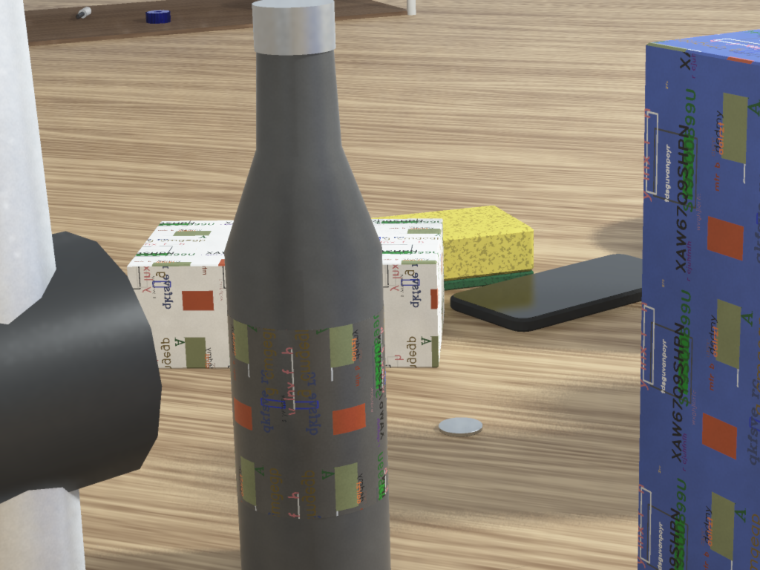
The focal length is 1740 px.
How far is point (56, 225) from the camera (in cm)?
127.3
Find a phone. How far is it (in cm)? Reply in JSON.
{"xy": [555, 294], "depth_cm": 104.3}
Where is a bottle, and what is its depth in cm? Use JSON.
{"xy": [306, 319], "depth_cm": 63.6}
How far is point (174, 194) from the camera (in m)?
1.360
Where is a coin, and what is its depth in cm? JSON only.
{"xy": [460, 427], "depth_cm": 85.2}
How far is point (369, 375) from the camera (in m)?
0.654
